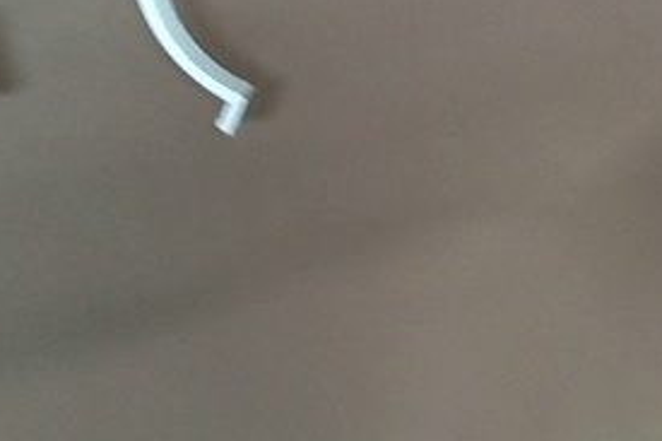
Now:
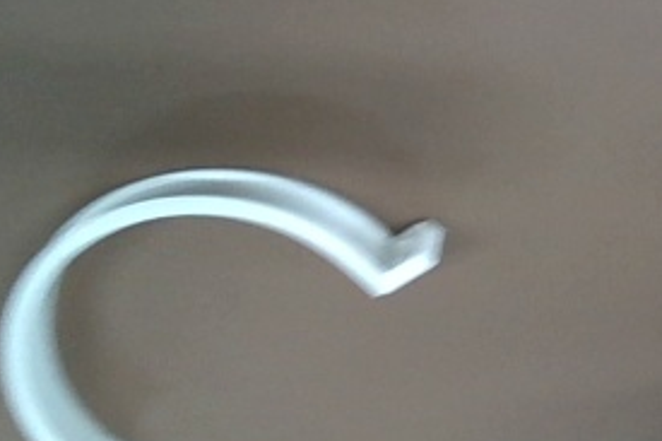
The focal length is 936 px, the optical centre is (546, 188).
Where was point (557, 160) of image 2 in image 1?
out of view
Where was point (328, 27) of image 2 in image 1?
out of view
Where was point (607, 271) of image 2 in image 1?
out of view
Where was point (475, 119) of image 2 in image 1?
out of view
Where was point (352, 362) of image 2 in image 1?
out of view
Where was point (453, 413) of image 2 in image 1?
out of view
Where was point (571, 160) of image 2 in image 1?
out of view
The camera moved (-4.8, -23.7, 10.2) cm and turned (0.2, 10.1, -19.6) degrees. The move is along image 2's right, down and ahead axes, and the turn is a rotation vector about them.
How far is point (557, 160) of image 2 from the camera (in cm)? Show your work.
Same point in image 1: out of view, so can't triangulate
Depth by eye ≈ 35.6 cm
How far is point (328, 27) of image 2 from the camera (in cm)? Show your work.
Same point in image 1: out of view, so can't triangulate
Depth by eye ≈ 32.4 cm
